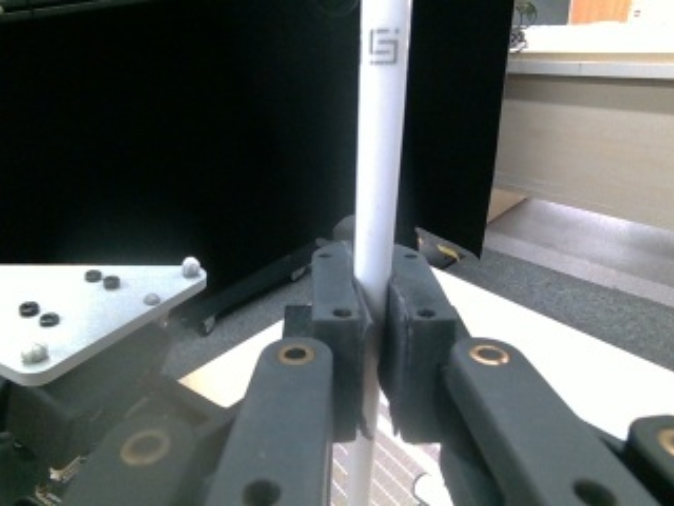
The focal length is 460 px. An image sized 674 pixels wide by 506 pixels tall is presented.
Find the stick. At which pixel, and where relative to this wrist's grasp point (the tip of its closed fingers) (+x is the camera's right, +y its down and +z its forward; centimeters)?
(382, 159), offset (0.3, -2.3, -3.2)

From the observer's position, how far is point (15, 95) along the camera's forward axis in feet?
3.042

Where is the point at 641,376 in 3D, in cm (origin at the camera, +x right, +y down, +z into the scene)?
(28.4, 11.5, 43.4)

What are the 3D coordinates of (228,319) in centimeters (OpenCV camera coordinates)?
(-39.9, 24.4, 167.2)

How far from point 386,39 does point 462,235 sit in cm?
152.6

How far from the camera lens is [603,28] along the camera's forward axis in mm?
1660

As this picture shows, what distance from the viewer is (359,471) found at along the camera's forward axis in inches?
4.13

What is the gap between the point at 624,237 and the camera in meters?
1.812

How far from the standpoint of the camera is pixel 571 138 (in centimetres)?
147.1

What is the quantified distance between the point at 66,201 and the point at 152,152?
243 millimetres

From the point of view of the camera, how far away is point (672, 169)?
129.9 centimetres

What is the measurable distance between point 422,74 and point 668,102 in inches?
25.98

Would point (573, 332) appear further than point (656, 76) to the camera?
No

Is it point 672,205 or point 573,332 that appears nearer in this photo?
point 573,332

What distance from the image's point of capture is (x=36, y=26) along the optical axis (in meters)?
0.914

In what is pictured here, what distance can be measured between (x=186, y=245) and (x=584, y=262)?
1401mm

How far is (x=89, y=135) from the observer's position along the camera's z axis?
105.7cm

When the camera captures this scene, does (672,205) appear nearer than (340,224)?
Yes
